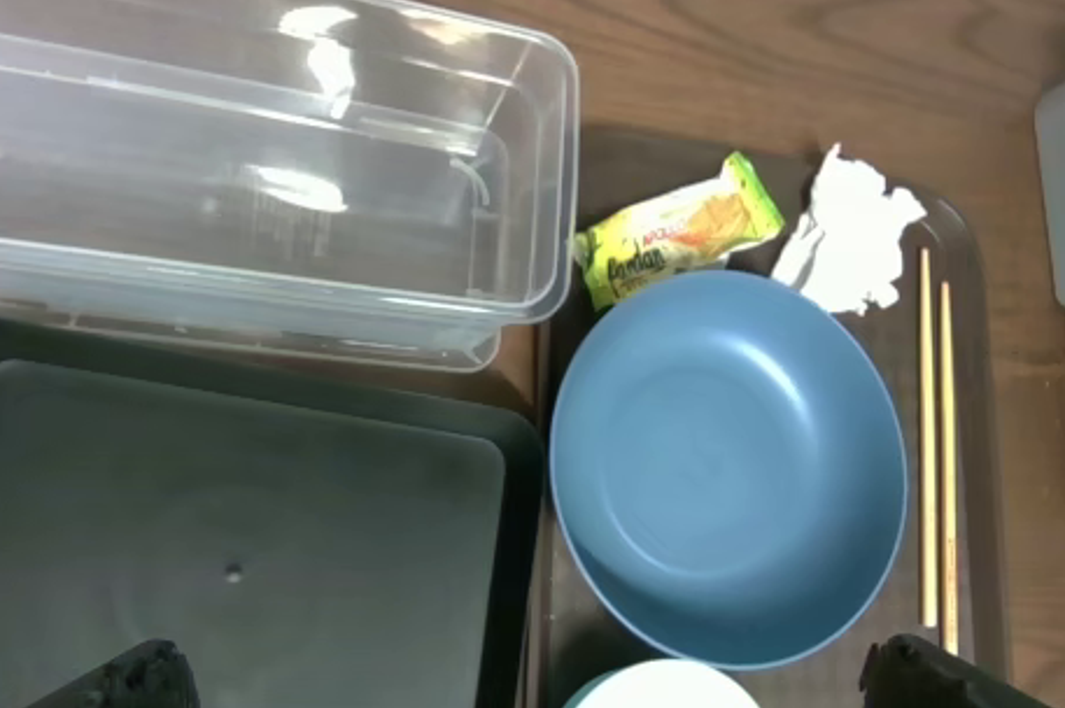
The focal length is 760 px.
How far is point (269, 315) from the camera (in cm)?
33.8
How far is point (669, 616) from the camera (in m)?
0.38
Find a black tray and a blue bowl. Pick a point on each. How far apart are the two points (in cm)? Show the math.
Black tray: at (133, 492), depth ≈ 34.8 cm
Blue bowl: at (730, 464), depth ≈ 42.5 cm
Difference across the image ≈ 29.6 cm
Depth difference = 42.5 - 34.8 = 7.7 cm
Distance = √(difference across the image² + depth difference²) = √(29.6² + 7.7²) = 30.6 cm
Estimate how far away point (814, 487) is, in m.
0.43
